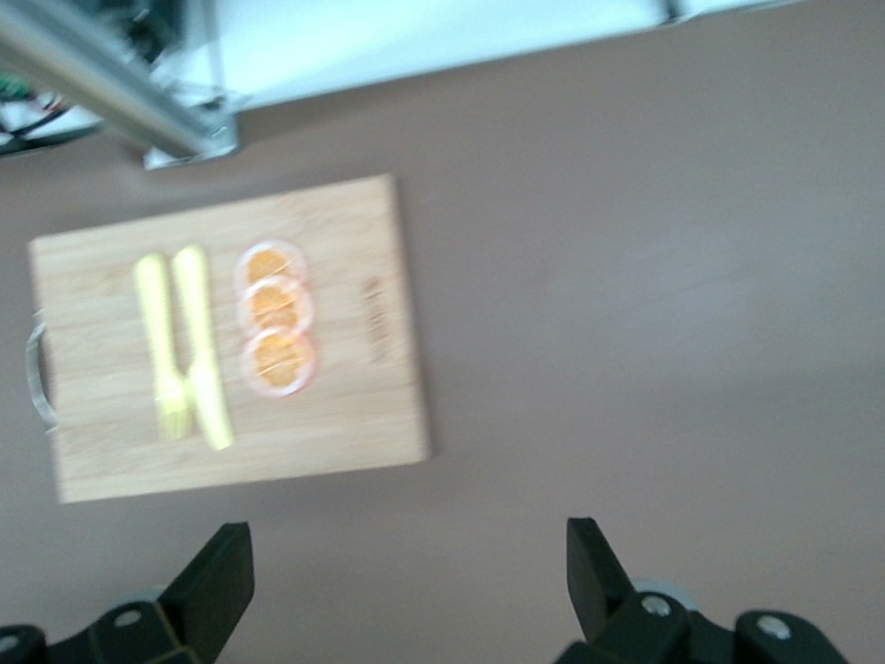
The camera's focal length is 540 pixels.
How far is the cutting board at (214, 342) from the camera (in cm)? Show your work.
Actual span ~ 32.2 cm
Edge pixels: (48, 364), (409, 318)
Apparent span = sqrt((409 - 48)**2 + (364 - 318)**2) = 364 px
Distance = focal length * actual span / apparent span = 540 * 32.2 / 364 = 47.8 cm
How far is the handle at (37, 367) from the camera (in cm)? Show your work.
Actual span ~ 8.7 cm
Edge pixels: (33, 329), (44, 423)
Apparent span = sqrt((44 - 33)**2 + (423 - 329)**2) = 95 px
Distance = focal length * actual span / apparent span = 540 * 8.7 / 95 = 49.5 cm
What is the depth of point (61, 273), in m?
0.47
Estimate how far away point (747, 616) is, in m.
0.10
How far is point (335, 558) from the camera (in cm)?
46.0
